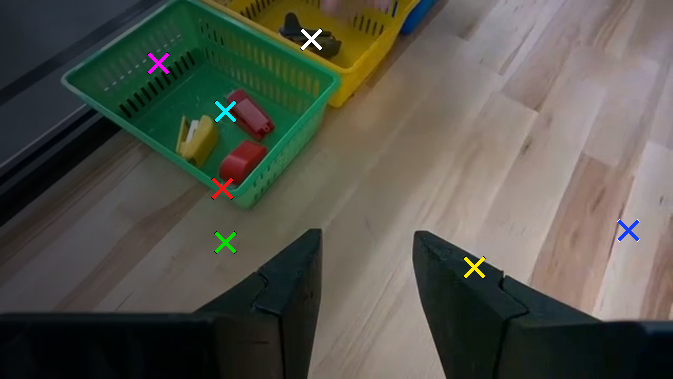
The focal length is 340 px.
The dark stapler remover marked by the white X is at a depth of 0.30 m.
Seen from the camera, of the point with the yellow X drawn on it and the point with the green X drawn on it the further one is the point with the green X drawn on it.
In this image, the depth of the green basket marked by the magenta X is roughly 0.27 m.
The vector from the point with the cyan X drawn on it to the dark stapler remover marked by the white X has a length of 0.10 m.
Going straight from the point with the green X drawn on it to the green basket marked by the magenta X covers 0.15 m.
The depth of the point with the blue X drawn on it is 0.25 m.
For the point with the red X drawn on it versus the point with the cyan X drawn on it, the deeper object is the point with the cyan X drawn on it.
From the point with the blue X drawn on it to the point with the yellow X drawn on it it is 0.26 m.
